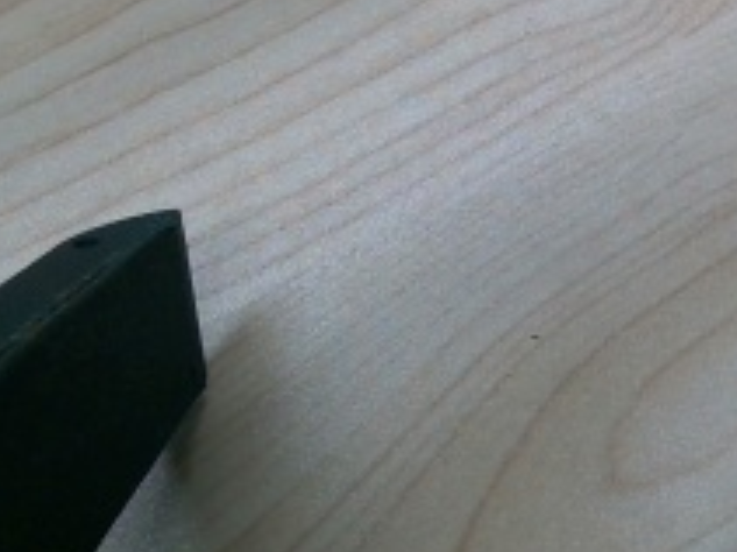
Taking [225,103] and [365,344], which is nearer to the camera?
[365,344]

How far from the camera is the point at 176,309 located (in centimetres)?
9.4

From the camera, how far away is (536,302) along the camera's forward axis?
0.130 m

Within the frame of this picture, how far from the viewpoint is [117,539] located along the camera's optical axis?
0.127m

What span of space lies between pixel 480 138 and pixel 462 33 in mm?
26

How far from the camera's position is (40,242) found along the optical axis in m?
0.150

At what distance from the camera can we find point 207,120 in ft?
0.511

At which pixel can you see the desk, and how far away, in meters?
(515,82), 0.149 meters

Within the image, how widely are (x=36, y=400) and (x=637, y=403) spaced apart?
0.088m

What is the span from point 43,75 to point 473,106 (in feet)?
0.289

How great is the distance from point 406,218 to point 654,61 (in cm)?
6.1

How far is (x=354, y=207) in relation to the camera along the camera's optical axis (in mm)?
143

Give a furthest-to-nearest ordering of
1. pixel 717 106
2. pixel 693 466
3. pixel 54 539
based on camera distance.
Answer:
1. pixel 717 106
2. pixel 693 466
3. pixel 54 539

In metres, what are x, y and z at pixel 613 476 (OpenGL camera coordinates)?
(0.039, -0.032, -0.117)

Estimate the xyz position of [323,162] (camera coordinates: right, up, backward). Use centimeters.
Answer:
(-0.8, 2.2, -14.8)

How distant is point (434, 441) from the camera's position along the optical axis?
124 millimetres

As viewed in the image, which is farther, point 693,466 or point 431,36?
point 431,36

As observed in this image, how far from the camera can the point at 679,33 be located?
0.484ft
